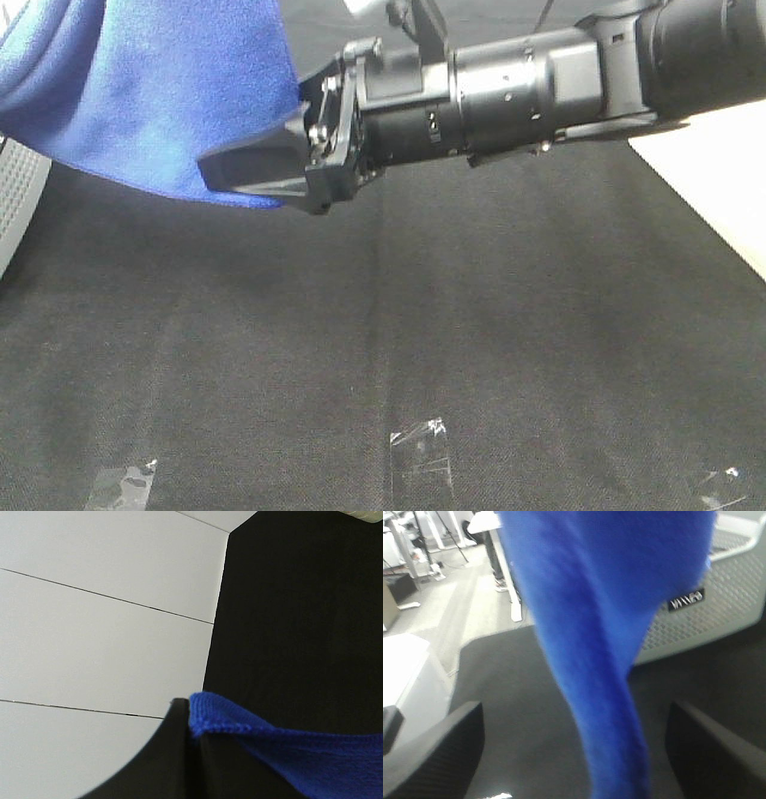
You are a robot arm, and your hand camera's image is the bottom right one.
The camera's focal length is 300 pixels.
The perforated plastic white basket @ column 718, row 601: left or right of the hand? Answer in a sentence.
The lateral correction needed for the perforated plastic white basket @ column 718, row 601 is to the right.
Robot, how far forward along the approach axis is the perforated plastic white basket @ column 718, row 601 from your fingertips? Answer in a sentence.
The forward distance from the fingertips along the approach axis to the perforated plastic white basket @ column 718, row 601 is 34.6 cm.
